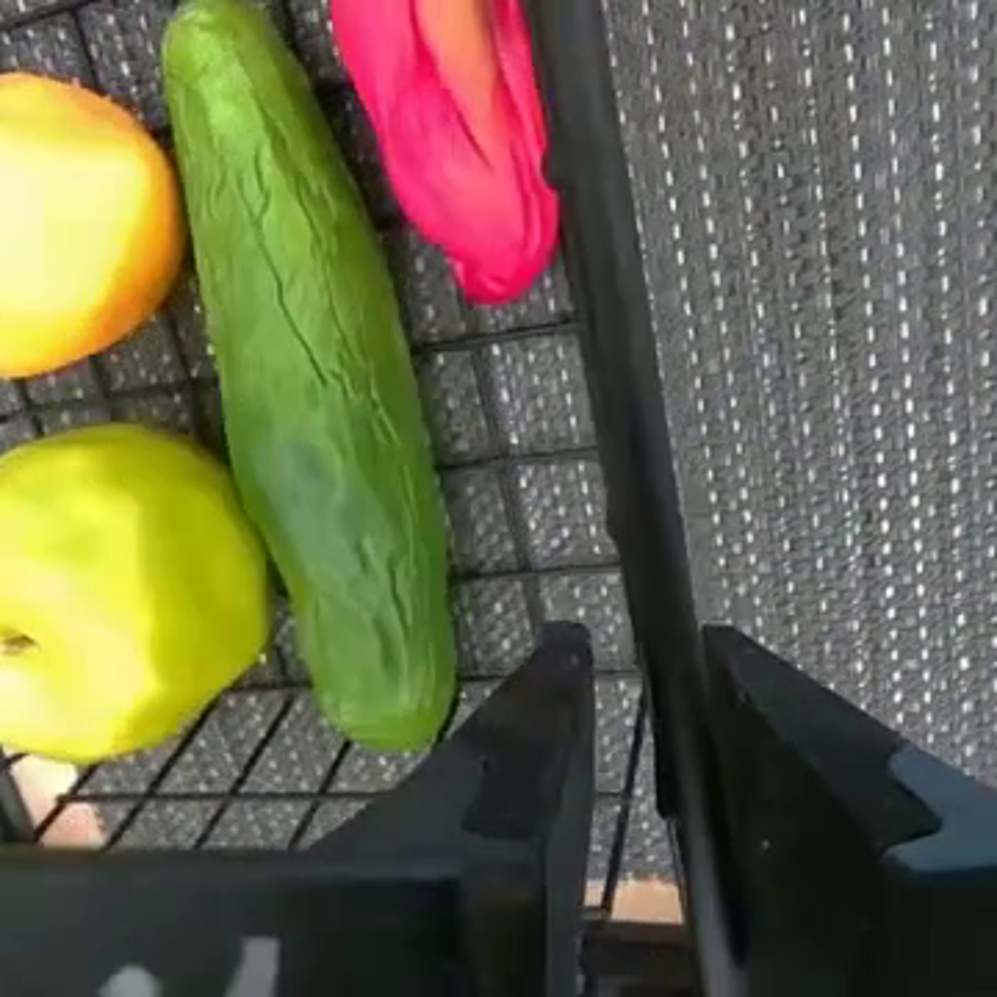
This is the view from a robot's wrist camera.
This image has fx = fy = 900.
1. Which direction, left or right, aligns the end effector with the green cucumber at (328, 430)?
left
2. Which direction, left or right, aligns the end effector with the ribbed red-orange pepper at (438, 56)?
left
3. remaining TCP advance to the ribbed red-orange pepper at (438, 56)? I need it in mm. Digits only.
78
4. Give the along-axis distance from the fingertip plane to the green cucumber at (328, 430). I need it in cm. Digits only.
7.3
